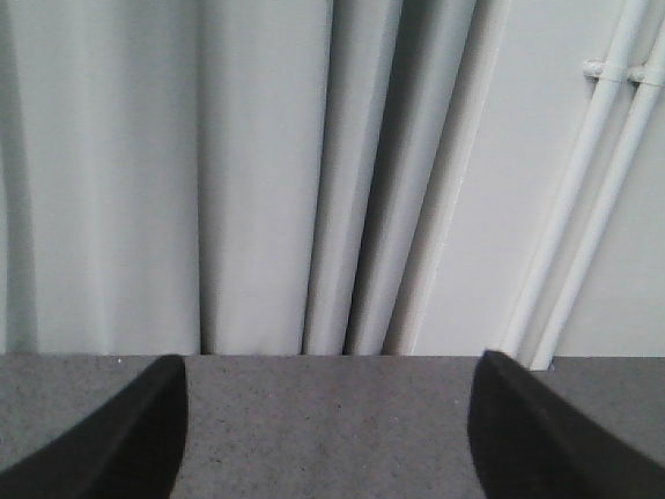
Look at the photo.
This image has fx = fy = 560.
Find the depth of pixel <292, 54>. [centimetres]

49.3 cm

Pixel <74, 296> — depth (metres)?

0.575 m

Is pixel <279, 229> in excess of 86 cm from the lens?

No

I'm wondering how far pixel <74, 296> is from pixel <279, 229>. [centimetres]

21.6 cm

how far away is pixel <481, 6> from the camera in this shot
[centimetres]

51.4 cm

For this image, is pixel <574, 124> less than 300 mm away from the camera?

No

